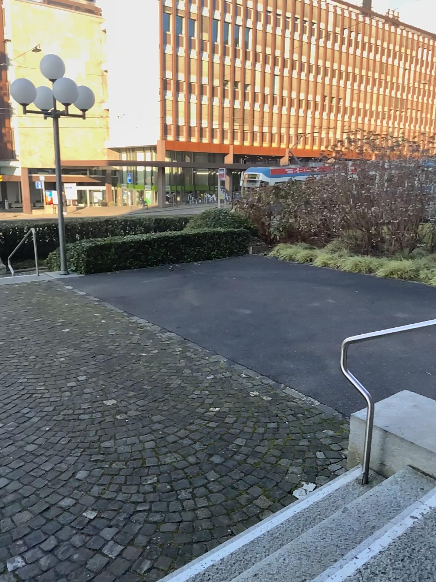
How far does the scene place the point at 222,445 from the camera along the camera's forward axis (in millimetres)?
3631

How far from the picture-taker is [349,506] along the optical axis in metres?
2.62

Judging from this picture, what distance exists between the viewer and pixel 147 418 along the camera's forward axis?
4.02 m

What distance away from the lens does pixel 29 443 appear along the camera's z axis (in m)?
3.59

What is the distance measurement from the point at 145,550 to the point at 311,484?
1116mm

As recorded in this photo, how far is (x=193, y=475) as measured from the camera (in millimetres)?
3266

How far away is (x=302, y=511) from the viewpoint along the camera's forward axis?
273cm

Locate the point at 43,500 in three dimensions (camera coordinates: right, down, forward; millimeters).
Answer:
(-1075, 1331, 2988)

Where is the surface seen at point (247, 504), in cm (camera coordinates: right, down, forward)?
(19, 135, 297)

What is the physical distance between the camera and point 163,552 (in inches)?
102

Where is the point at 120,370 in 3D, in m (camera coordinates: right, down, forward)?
(-0.99, 0.88, 4.93)

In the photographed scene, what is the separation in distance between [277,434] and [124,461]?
1185mm

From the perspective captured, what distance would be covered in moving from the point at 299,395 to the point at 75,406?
6.60ft

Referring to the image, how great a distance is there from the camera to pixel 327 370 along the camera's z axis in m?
4.95

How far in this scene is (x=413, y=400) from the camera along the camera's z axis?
3.36m

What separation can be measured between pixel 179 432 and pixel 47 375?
1673 mm
